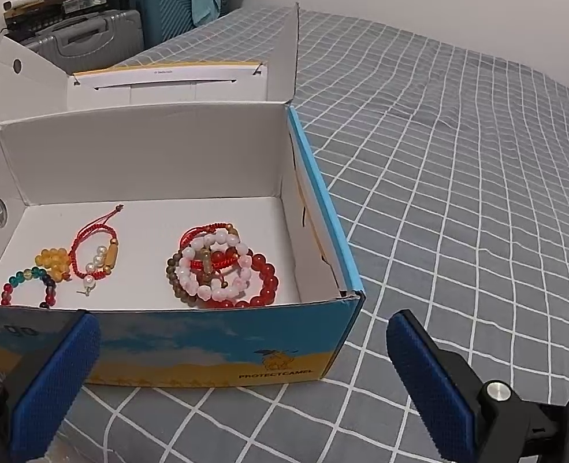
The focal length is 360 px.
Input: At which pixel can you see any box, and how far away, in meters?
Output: x=181, y=343, 0.195m
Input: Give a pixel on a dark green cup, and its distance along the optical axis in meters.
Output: Not in view
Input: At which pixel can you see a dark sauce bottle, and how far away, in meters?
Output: No dark sauce bottle in this image
